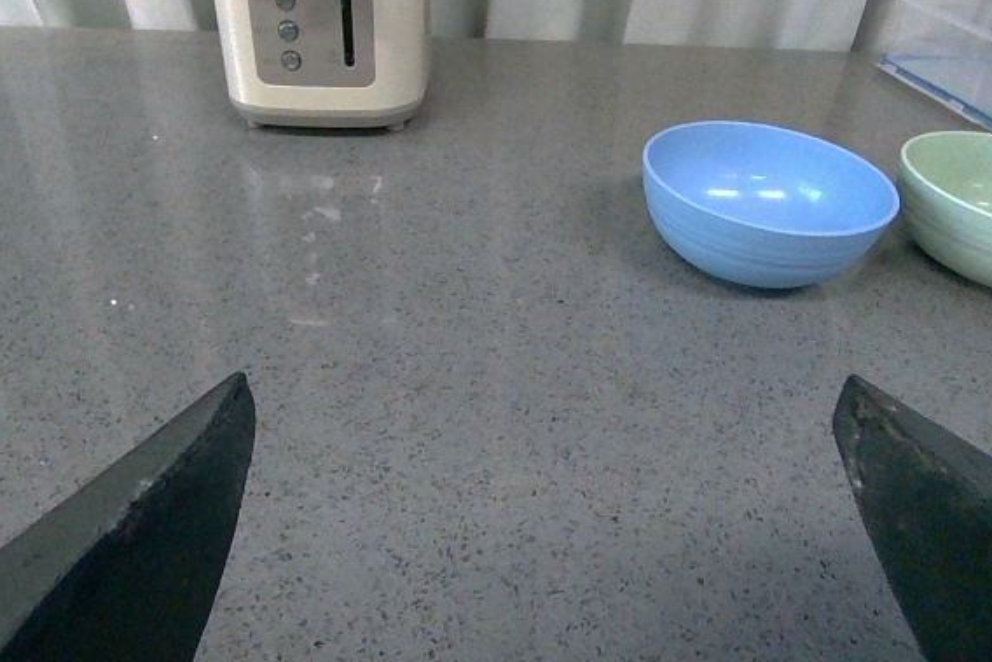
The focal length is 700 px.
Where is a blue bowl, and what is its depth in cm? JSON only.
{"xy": [765, 206], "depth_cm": 42.1}
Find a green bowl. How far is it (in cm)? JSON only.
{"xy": [964, 182], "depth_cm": 44.0}
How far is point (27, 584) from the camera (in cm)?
6.2
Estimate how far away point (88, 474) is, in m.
0.259
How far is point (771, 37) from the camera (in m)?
0.781
